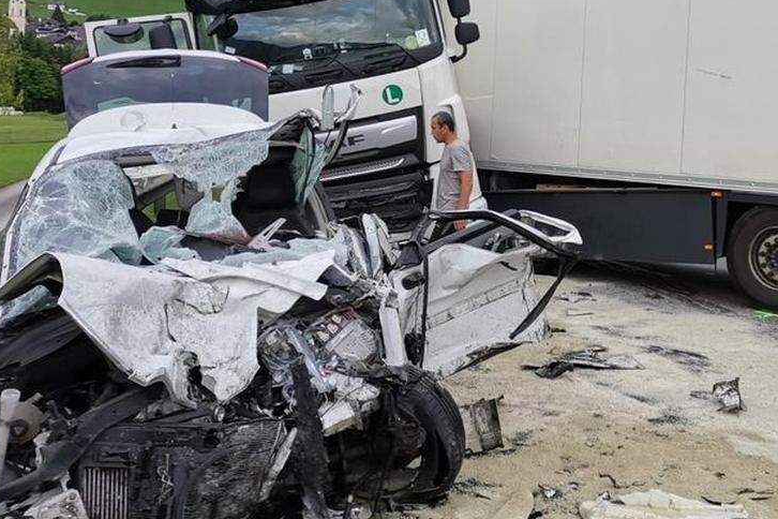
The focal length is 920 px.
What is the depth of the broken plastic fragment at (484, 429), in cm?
463.3
